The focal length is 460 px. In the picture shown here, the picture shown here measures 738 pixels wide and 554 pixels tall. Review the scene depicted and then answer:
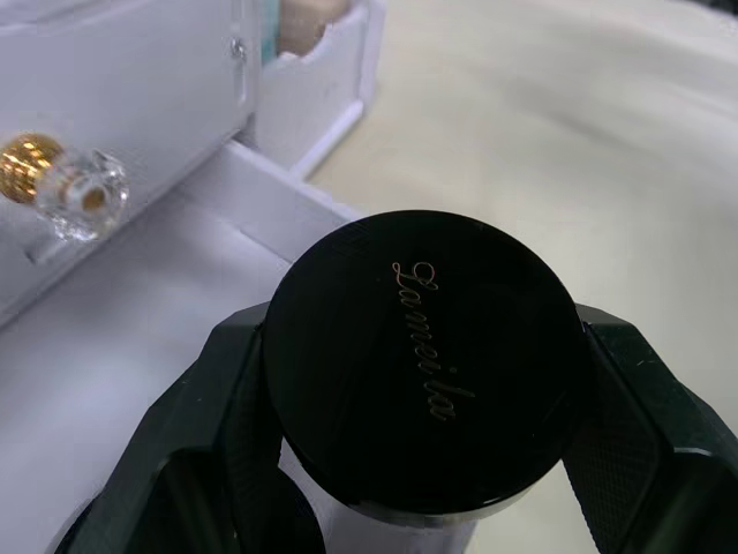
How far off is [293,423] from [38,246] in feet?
0.237

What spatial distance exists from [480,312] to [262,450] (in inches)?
1.62

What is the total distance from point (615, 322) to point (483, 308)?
23 millimetres

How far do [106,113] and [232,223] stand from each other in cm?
8.3

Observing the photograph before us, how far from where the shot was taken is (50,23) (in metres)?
0.086

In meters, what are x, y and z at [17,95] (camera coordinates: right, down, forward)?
(-0.064, -0.033, 0.082)

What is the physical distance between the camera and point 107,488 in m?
0.056

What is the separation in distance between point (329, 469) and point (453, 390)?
0.069 ft

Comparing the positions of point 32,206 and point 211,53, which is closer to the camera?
point 32,206

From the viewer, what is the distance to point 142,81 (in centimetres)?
10.5

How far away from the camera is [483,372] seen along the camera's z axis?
6.9 cm

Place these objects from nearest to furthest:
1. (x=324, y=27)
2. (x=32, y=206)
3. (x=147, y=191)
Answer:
(x=32, y=206) < (x=147, y=191) < (x=324, y=27)

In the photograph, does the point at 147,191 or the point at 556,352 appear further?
the point at 147,191

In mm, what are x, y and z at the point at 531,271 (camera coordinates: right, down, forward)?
(28, -1, 78)

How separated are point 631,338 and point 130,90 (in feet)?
0.375

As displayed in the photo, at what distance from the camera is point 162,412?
0.061 meters

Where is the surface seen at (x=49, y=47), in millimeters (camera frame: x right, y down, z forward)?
(-60, -43, 85)

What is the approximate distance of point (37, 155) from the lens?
8.9 cm

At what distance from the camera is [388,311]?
0.074 metres

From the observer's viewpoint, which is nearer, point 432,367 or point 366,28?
point 432,367

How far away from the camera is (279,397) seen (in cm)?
6.6

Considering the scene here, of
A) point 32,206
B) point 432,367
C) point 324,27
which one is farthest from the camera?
point 324,27

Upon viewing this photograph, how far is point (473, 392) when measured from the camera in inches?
2.64
